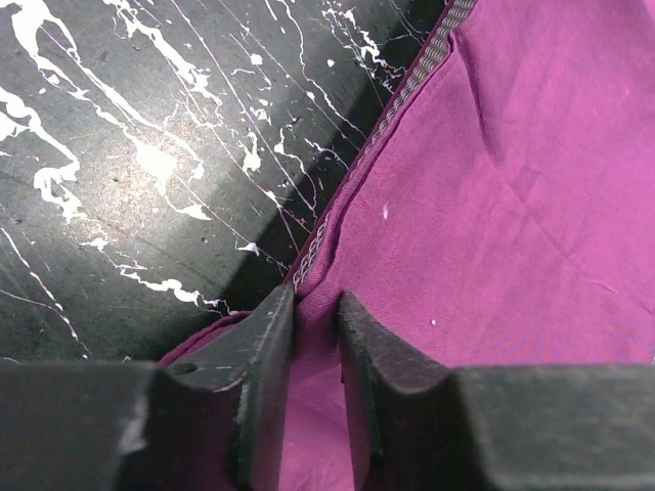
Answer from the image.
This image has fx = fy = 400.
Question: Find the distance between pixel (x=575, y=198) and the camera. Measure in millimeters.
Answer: It's about 280 millimeters away.

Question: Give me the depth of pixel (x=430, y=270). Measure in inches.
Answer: 8 inches.

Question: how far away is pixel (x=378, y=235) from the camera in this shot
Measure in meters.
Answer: The camera is 0.17 meters from pixel (x=378, y=235).

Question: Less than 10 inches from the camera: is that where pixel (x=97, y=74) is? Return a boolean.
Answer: True

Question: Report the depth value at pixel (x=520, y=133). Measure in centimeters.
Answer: 25 centimeters, roughly.

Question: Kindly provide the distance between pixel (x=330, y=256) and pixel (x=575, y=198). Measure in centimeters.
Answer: Close to 22 centimeters.

